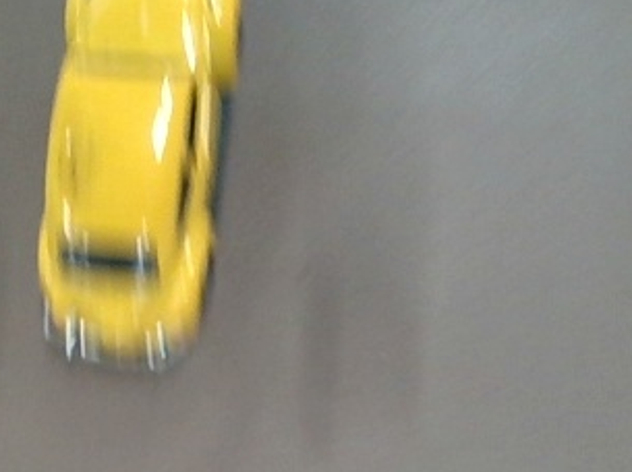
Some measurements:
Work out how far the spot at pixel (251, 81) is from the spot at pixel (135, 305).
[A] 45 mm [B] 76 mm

[B]

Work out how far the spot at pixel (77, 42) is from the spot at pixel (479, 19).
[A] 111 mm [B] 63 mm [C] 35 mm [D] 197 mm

[A]

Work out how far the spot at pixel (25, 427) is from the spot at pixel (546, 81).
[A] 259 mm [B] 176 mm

[B]

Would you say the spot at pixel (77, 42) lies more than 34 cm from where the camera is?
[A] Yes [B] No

[B]

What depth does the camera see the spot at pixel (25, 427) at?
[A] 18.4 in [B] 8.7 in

[B]

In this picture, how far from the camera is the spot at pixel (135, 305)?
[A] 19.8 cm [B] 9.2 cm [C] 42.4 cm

[A]

